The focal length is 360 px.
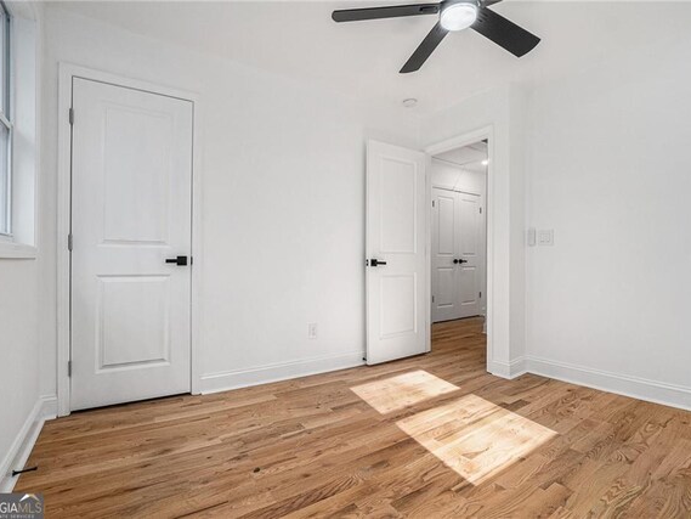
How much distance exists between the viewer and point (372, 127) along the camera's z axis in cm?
340

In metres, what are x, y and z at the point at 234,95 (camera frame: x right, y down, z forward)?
(-0.83, -1.24, 2.71)

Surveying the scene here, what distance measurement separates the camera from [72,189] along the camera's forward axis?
2.23 m

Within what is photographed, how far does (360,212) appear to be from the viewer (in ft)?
10.8

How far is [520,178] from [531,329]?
52.0 inches

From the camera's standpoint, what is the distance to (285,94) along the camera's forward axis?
2908 millimetres

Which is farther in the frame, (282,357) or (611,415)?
(282,357)

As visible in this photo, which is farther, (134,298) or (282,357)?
(282,357)

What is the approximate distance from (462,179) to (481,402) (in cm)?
430

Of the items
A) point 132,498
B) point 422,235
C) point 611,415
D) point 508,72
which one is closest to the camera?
point 132,498

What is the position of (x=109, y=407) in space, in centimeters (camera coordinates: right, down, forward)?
(-150, 94, 231)

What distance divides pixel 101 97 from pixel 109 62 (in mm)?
245

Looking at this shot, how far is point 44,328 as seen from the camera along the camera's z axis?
2.16 m

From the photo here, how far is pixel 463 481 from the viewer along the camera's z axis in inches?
59.6

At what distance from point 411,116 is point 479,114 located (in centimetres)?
74

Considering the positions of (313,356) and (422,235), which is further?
(422,235)

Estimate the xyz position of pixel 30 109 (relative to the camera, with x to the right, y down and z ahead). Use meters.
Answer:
(-1.72, -0.82, 1.99)

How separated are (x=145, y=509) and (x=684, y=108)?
3.67m

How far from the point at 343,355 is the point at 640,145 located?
277 cm

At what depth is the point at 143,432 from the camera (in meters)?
2.00

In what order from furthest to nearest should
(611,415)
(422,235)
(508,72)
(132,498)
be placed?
(422,235)
(508,72)
(611,415)
(132,498)

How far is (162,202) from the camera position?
2.47 metres

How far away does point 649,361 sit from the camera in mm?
2411
